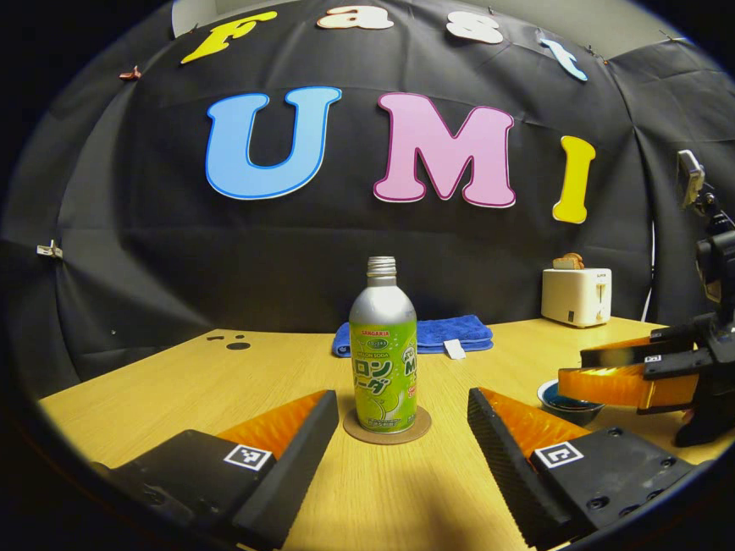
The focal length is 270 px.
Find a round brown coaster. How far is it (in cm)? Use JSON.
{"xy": [377, 438], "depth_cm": 22.1}
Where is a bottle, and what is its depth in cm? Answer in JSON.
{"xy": [384, 313], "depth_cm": 22.7}
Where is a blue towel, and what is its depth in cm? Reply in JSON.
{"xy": [463, 328], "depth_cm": 56.2}
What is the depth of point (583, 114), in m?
0.597
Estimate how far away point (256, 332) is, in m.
0.581
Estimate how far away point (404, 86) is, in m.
0.505
